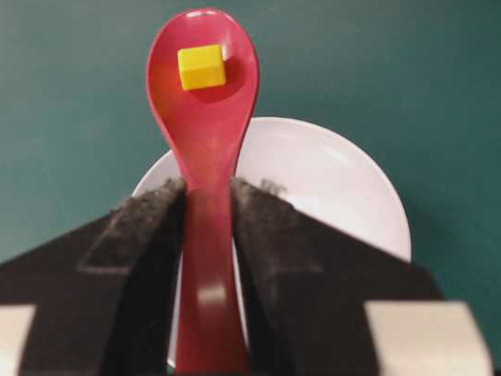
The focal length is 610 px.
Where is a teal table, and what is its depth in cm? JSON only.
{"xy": [15, 84], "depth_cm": 48.1}
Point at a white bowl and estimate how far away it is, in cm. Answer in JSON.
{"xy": [323, 176], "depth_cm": 34.9}
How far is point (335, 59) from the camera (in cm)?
45.0
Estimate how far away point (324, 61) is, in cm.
45.1
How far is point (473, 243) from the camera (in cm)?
36.1
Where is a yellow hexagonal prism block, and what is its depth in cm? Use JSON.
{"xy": [200, 66], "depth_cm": 17.9}
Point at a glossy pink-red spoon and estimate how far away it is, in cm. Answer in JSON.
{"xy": [201, 120], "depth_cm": 17.8}
